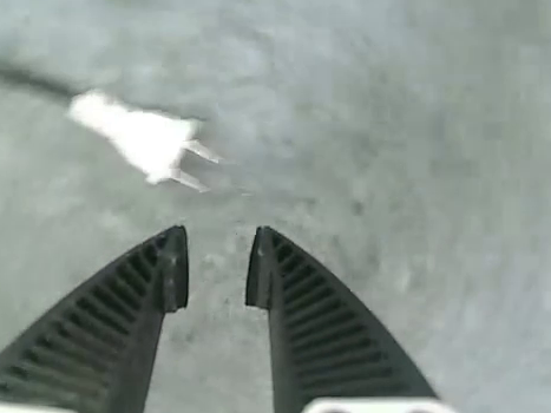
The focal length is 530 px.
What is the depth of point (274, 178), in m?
0.206
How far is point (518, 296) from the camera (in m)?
0.238
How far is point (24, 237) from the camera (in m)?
0.200
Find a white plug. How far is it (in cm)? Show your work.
Position in the image: (151, 138)
Edges: (135, 166), (151, 111)
Apparent size = sqrt((151 - 135)^2 + (166 - 111)^2) = 57 px
True size: about 2.2 cm
Distance = focal length * true size / apparent size = 530 * 2.2 / 57 = 20.5 cm
